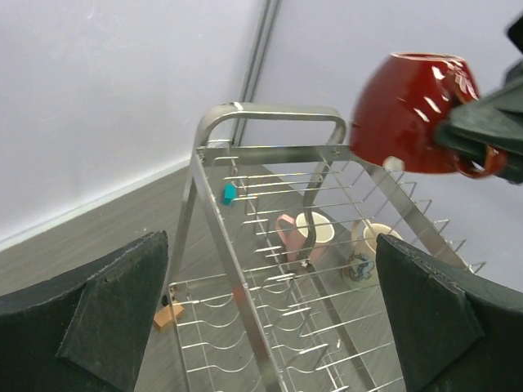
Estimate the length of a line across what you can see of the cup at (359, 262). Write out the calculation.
True size ≈ 15.6 cm
Edges: (347, 284), (382, 223)
Size in pixels = √((382 - 347)² + (284 - 223)²) = 70 px
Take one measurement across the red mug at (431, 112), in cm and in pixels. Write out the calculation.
True size ≈ 9.0 cm
Edges: (426, 172), (437, 54)
Size in pixels = √((437 - 426)² + (172 - 54)²) = 119 px
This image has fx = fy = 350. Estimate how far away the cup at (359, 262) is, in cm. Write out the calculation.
Depth = focal length × true size / size in pixels = 350 × 15.6 / 70 = 78.0 cm
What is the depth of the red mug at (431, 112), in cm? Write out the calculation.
Depth = focal length × true size / size in pixels = 350 × 9.0 / 119 = 26.5 cm
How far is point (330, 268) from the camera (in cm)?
80.8
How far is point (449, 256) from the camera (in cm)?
39.1
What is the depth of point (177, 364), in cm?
57.3
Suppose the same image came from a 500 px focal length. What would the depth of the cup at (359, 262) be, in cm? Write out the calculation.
Depth = focal length × true size / size in pixels = 500 × 15.6 / 70 = 111.4 cm
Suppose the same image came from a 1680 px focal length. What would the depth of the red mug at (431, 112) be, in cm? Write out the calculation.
Depth = focal length × true size / size in pixels = 1680 × 9.0 / 119 = 127.1 cm
